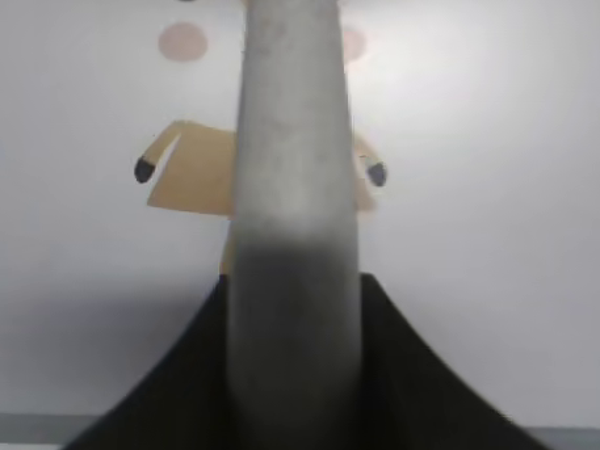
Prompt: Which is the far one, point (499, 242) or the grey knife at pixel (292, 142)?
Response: point (499, 242)

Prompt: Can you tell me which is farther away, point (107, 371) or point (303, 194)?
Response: point (107, 371)

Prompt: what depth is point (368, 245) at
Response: approx. 16.8 centimetres

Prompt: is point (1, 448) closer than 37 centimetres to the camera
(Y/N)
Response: Y

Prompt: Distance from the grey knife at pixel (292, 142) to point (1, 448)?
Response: approx. 13.9 centimetres

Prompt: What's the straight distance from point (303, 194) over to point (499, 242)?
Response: approx. 8.9 centimetres

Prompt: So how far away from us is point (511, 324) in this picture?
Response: approx. 16.6 centimetres

